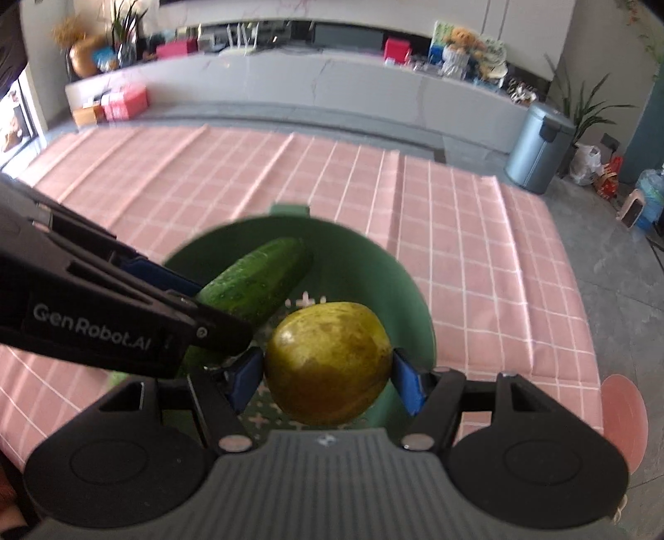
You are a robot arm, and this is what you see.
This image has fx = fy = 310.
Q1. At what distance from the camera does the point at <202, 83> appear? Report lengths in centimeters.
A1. about 145.4 cm

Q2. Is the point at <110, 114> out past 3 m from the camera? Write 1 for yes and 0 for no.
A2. 0

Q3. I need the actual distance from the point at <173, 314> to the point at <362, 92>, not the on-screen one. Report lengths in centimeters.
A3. about 162.5 cm

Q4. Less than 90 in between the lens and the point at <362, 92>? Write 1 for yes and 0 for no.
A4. 1

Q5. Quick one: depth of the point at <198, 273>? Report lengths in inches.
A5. about 8.9 in

